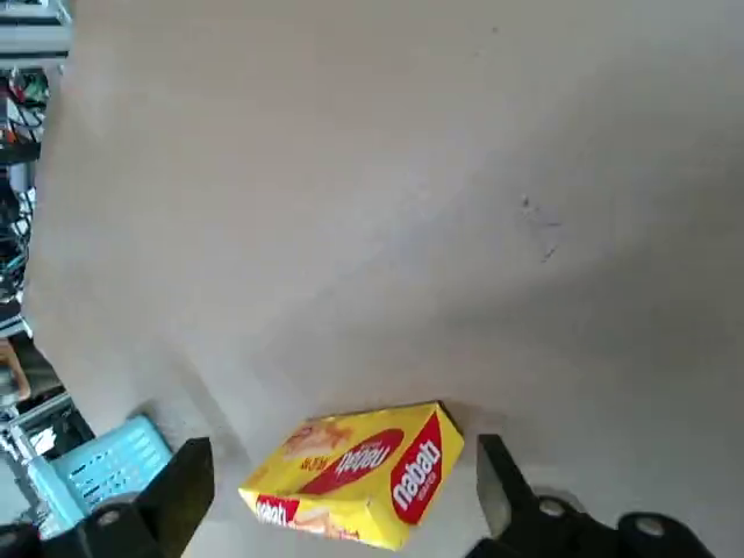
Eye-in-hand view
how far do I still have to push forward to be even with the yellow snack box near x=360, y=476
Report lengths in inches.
~5.3 in.
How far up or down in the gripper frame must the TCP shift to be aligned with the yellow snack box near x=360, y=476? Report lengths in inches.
Down by 3.6 in.
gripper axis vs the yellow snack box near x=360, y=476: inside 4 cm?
Nope.
